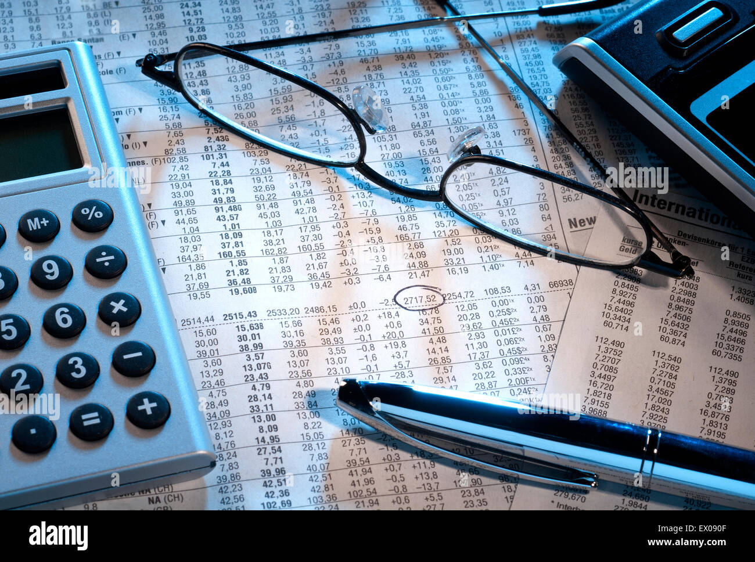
1. how far between the eyeglass nose pad @ column 370, row 107 and the eyeglass frame @ column 389, row 184
1.7 cm
2. how far between pixel column 521, row 51 and pixel column 451, row 56
1.7 cm
3. how far between pixel column 245, row 123 and pixel column 357, row 366
6.1 cm
4. Compute the depth of the eyeglass frame in camera coordinates.
20.8 cm
